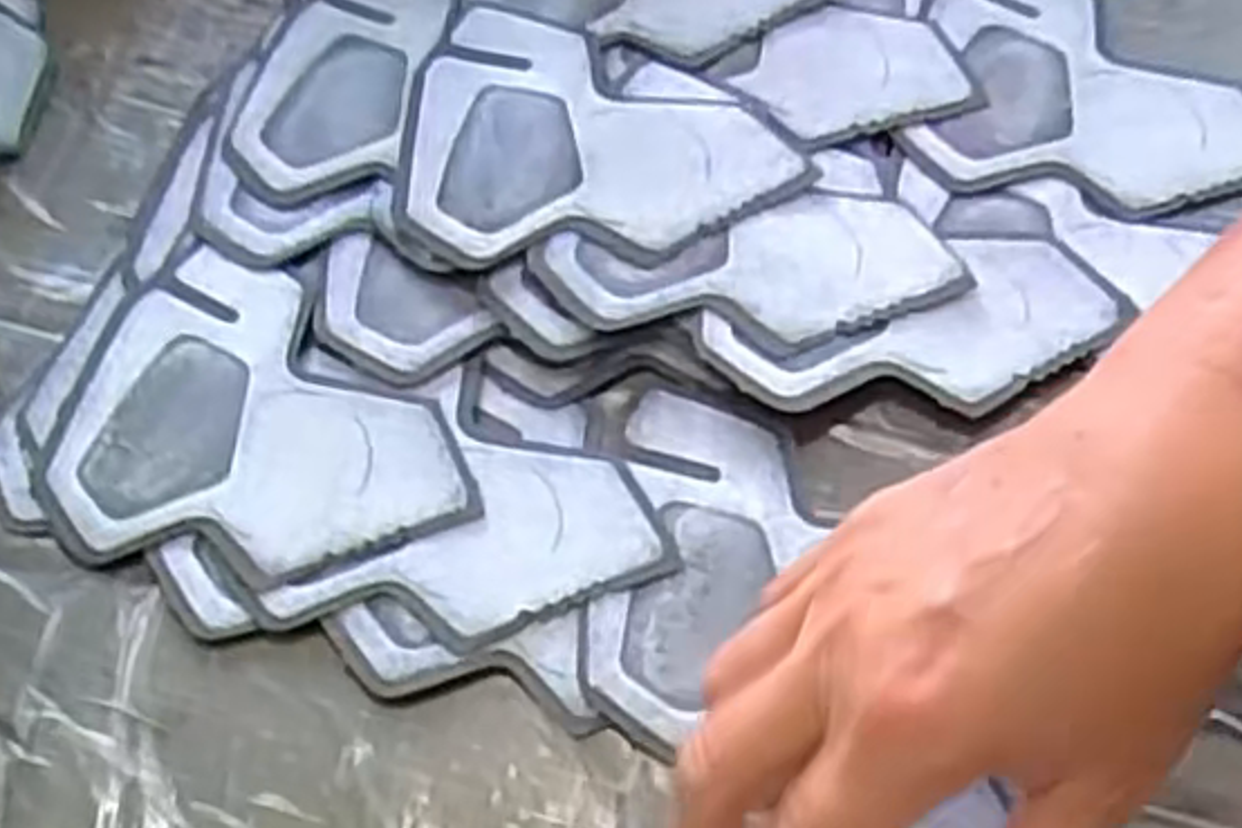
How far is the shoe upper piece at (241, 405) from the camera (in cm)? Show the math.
Opposite edges: (40, 478), (468, 481)
True span ≈ 12.3 cm
Span in the image = √((468 − 40)² + (481 − 478)²) = 428 px
Focal length ≈ 1370 px
Distance = focal length × true span / span in the image = 1370 × 12.3 / 428 = 39.4 cm
